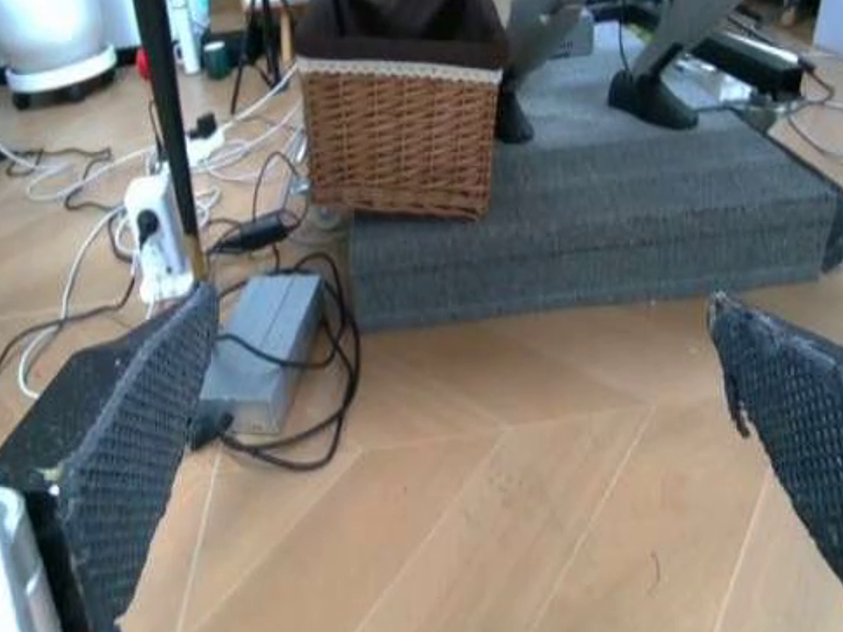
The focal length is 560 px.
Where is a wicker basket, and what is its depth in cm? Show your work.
Location: (400, 130)
Edges: (304, 97), (496, 97)
Apparent size = 496 - 304 = 192 px
True size: about 28.7 cm
Depth = focal length * true size / apparent size = 560 * 28.7 / 192 = 83.7 cm
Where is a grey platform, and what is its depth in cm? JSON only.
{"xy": [618, 208], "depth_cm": 90.0}
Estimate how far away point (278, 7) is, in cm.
215.5
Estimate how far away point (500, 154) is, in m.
1.087
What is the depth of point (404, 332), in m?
0.920
